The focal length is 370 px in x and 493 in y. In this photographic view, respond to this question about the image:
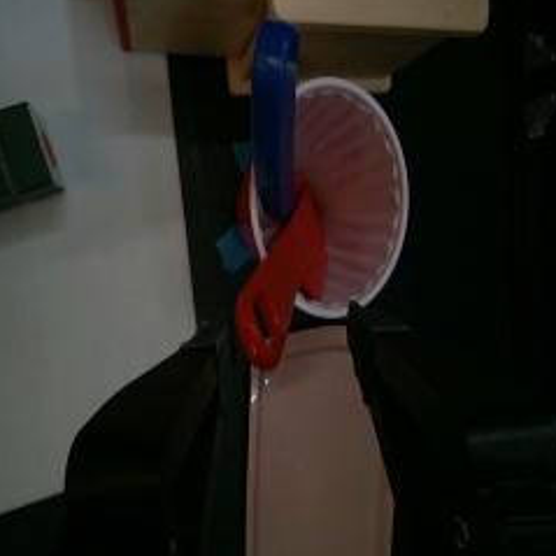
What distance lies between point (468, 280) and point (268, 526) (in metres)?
0.284

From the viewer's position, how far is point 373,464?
0.369m

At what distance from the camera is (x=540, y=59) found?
0.403m

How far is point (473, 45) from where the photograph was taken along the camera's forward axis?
1.206 feet

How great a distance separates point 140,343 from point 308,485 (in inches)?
7.33

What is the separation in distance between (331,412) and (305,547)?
10.3 centimetres

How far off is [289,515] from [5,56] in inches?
13.49

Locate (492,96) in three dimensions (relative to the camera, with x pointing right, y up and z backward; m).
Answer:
(0.226, 0.143, -0.384)

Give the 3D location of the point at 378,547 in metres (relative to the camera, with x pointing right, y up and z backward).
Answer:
(0.107, -0.217, -0.385)

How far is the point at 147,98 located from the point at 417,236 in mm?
262

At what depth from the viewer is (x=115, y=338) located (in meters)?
0.263

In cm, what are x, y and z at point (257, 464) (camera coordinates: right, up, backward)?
(-1.8, -12.3, -31.8)

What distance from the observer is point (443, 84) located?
35.7 cm

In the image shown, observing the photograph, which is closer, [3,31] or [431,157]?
[3,31]

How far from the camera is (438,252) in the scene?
1.235 ft

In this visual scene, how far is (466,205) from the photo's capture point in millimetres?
385

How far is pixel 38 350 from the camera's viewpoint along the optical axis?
0.803 ft

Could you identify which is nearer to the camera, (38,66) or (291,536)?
(38,66)

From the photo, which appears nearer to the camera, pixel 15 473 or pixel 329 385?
pixel 15 473

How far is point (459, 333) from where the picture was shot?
0.401 m

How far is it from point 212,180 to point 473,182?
0.279m
